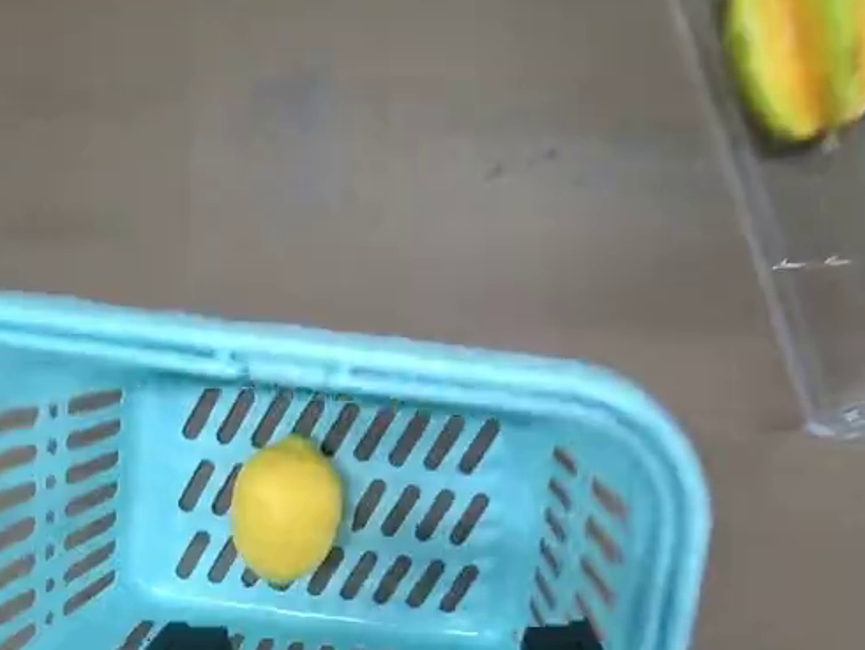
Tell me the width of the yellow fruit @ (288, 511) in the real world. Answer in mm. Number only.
70
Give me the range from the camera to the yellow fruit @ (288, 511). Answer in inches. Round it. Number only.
15
